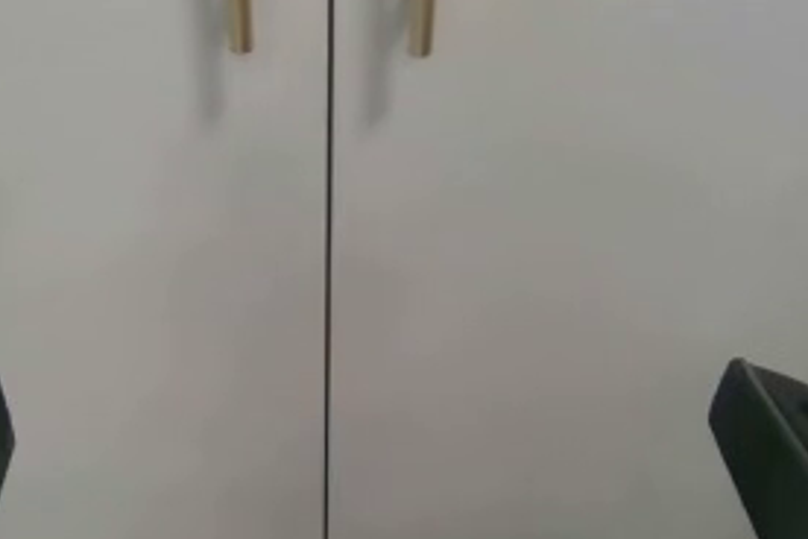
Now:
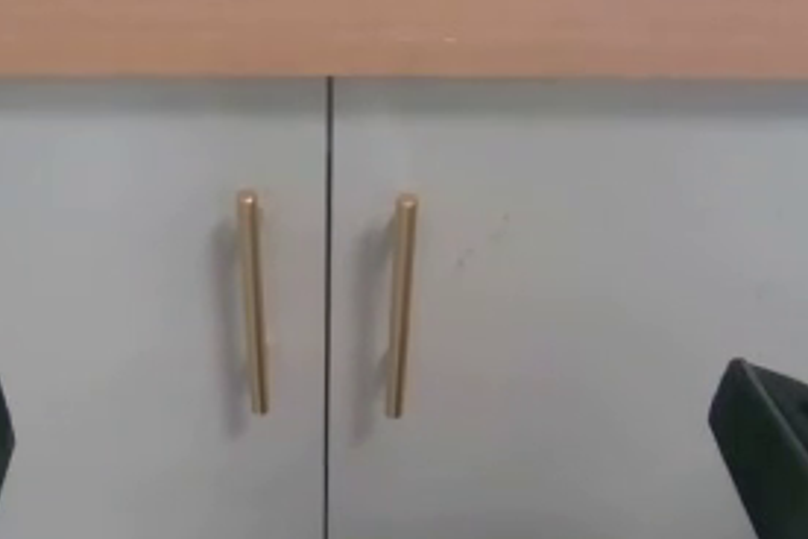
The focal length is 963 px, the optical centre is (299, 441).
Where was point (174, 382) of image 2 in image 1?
[129, 30]
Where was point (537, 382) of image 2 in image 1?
[606, 22]
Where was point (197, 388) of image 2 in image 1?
[160, 41]
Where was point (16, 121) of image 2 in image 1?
out of view
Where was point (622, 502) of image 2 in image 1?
[704, 227]
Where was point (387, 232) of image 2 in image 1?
out of view
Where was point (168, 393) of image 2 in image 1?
[122, 52]
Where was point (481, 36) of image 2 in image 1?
out of view
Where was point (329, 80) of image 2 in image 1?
out of view
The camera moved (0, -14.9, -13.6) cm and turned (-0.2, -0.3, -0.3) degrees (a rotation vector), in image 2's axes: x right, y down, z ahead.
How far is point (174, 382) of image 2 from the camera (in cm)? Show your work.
Match in image 1: (129, 30)
Lens distortion: small
Without the rotation = (129, 30) rotated by (0.2, 0.3, 0.3) degrees = (136, 26)
Shift in y = 26 - 382 = -356 px
Pixels from centre = 26 - 441 = -415 px
Depth = (focal length * move down - pixels from centre * move ahead) / shift = (963 * (-14.9) - (-415) * (-13.6)) / (-356) = (-14348.7 - 5644) / (-356) = -19992.7 / (-356) = 56.2 cm
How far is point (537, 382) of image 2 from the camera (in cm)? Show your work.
Match in image 1: (606, 22)
Lens distortion: small
Without the rotation = (606, 22) rotated by (0.2, 0.3, 0.3) degrees = (614, 19)
Shift in y = 19 - 382 = -363 px
Pixels from centre = 19 - 441 = -422 px
Depth = (focal length * move down - pixels from centre * move ahead) / shift = (963 * (-14.9) - (-422) * (-13.6)) / (-363) = (-14348.7 - 5739.2) / (-363) = -20087.9 / (-363) = 55.3 cm
